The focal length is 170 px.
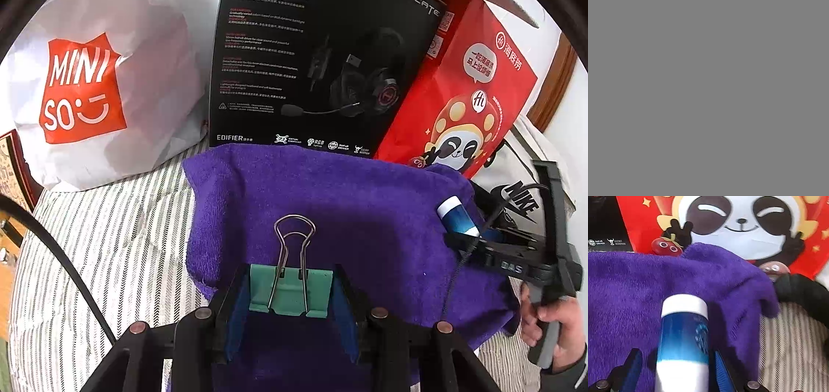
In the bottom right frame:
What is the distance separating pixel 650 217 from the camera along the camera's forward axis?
13.5 centimetres

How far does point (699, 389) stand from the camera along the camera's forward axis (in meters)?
0.09

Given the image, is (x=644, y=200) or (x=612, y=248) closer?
(x=644, y=200)

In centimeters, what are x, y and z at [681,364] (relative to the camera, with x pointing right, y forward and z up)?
(-1.5, 9.0, -4.1)

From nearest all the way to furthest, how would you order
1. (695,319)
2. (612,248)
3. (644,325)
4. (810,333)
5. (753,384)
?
(753,384) < (695,319) < (644,325) < (810,333) < (612,248)

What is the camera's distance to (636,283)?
14.7 cm

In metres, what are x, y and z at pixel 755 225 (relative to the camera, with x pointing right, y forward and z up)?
(0.042, 0.132, 0.059)

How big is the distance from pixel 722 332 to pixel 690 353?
0.153 ft

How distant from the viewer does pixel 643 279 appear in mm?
145

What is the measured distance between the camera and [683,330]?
0.10 m

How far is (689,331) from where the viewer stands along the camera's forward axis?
0.10 meters

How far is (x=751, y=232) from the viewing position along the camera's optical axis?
0.14 m

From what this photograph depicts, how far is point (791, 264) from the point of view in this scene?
0.540ft

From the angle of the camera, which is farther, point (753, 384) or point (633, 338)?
point (633, 338)

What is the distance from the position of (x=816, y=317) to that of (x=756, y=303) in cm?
10.4

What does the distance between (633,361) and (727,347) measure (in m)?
0.07

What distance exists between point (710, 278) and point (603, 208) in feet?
0.47

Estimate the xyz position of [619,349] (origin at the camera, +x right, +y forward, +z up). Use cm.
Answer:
(-7.4, 12.0, -4.7)

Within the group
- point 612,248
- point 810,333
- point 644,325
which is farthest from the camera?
point 612,248

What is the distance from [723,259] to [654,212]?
7.3 centimetres

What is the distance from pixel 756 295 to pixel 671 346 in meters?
0.07

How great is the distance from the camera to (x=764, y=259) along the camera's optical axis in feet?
0.53

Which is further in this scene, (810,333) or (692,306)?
(810,333)
